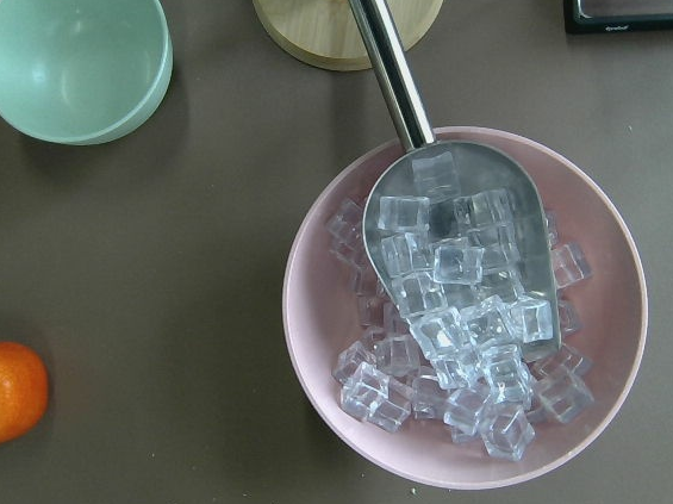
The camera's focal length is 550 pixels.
(1) how much further back is the surface at (6, 259) compared to the surface at (550, 434)
I need it in metres.
Solution: 0.109
(2) What distance is the surface at (270, 349) from the camera at, in metres?
Solution: 0.403
(3) What's the z-distance of the surface at (136, 185) from the camera, in metres?
Solution: 0.421
(4) What is the depth value of the surface at (609, 103), in metres?
Solution: 0.402
(5) Give me the range from the camera to the surface at (349, 68). I need it in metres.
Solution: 0.414
(6) Quick one: depth of the surface at (316, 82), in metres?
Solution: 0.418
